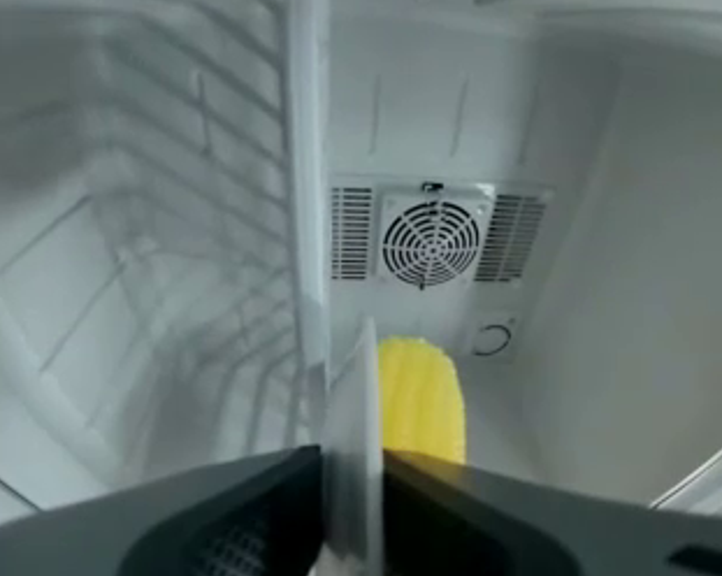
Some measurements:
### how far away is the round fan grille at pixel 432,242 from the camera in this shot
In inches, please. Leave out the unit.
10.7

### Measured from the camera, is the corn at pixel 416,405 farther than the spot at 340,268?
Nope.

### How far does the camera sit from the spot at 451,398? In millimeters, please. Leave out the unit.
141

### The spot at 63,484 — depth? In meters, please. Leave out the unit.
0.166

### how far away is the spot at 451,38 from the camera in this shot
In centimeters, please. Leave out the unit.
19.1

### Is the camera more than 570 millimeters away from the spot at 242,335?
Nope.

